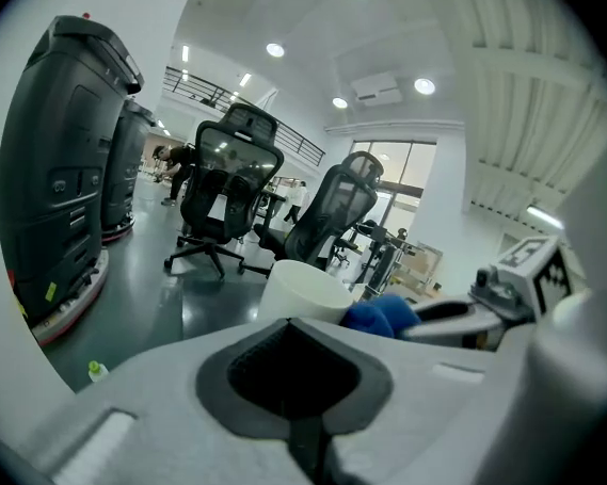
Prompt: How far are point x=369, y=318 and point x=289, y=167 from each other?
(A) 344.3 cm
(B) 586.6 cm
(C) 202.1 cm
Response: (B) 586.6 cm

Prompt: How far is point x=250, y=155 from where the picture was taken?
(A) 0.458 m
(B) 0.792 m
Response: (B) 0.792 m

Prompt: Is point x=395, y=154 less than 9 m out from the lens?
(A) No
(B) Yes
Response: (B) Yes

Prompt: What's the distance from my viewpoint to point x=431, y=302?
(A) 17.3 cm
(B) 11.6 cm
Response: (A) 17.3 cm

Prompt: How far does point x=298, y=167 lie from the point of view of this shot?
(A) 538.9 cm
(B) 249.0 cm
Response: (A) 538.9 cm

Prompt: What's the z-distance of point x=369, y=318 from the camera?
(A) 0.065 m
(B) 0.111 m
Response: (B) 0.111 m

